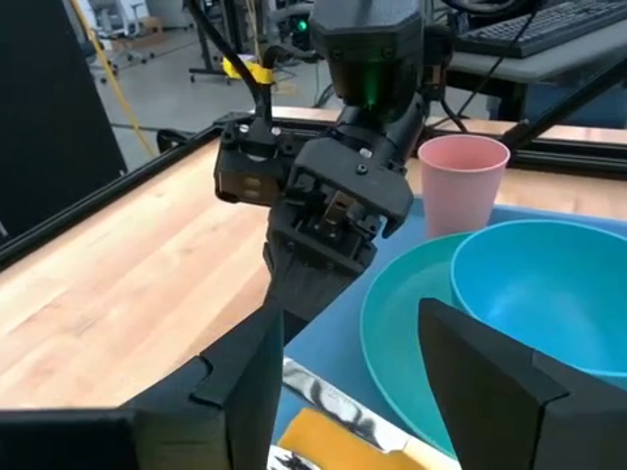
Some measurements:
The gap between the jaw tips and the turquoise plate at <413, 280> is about 29.4 centimetres.
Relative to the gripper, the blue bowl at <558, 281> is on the right.
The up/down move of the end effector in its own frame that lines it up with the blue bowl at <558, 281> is 8.9 centimetres down.
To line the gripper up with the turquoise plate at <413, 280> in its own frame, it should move 8.6 centimetres to the right and 11.3 centimetres down.
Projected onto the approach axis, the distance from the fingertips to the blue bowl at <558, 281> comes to 20.5 centimetres.
